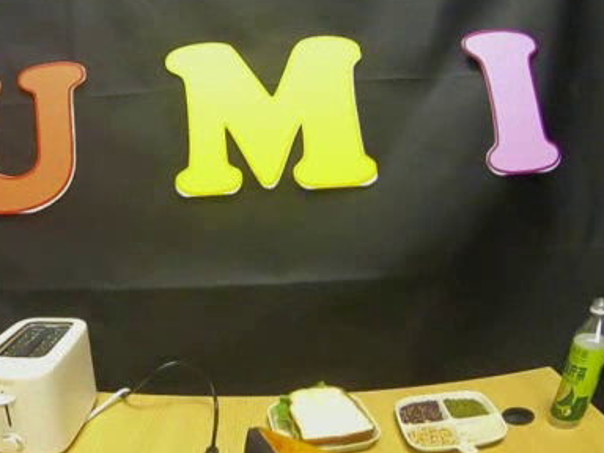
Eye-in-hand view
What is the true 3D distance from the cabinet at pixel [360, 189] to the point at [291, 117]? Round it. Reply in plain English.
There isn't a cabinet in this view.
How far is the white toaster from where the picture was taken? Round it. Reply in plain English.
The white toaster appears at a camera distance of 52 cm.
Work out how far the point at [482, 246] is from the camera's viewpoint. Round it. Reply in plain English.
The camera sees the point at [482, 246] at a depth of 92 cm.
If I'm looking through this camera, how far away is the point at [227, 197]? Round it. Reply in plain English.
From the lens, the point at [227, 197] is about 85 cm away.
